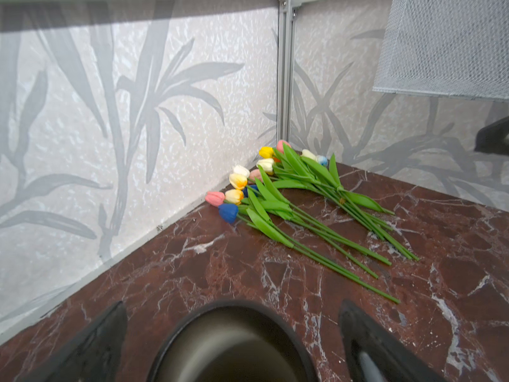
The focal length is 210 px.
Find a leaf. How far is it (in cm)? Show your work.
Pixel: (168, 113)
Endpoints: (164, 108), (185, 139)
Size in pixels = √((185 − 164)² + (139 − 108)²) = 37 px
Real size ≈ 7.6 cm
Depth = focal length × real size ÷ size in pixels = 210 × 7.6 ÷ 37 = 43.1 cm
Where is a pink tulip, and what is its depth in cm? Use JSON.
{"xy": [215, 196], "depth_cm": 48.5}
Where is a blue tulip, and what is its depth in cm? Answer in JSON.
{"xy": [228, 210], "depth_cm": 44.8}
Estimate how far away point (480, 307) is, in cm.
28.9
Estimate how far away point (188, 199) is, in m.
0.55
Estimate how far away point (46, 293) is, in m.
0.38
